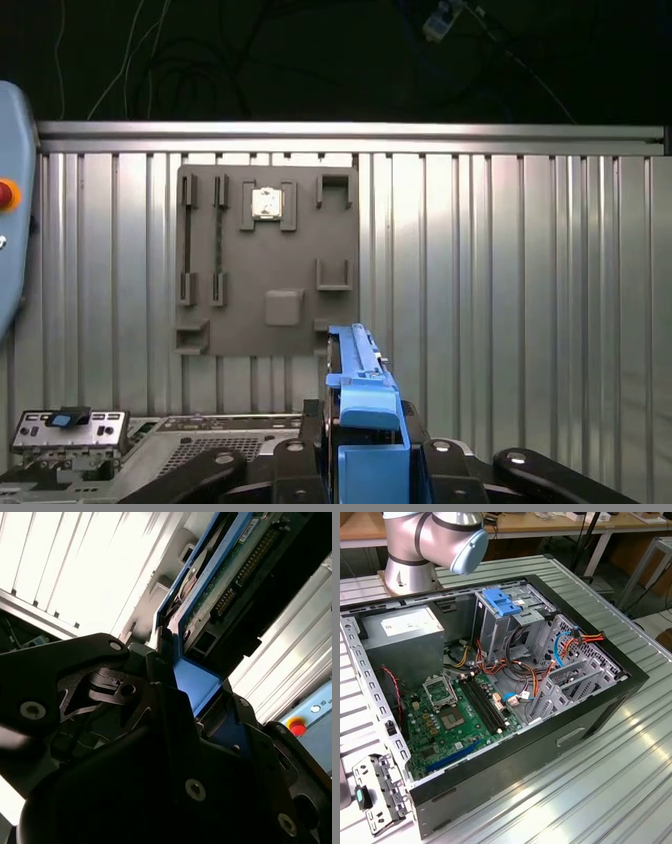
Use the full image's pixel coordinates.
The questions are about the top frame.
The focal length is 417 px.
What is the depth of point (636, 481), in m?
0.498
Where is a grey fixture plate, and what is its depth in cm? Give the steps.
Position in the image: (266, 259)
Edges: (266, 166), (266, 356)
Span in the image = 356 − 166 = 190 px
Actual span ≈ 21.7 cm
Distance = focal length × actual span ÷ span in the image = 417 × 21.7 ÷ 190 = 47.6 cm
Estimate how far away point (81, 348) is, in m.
0.474
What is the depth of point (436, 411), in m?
0.488
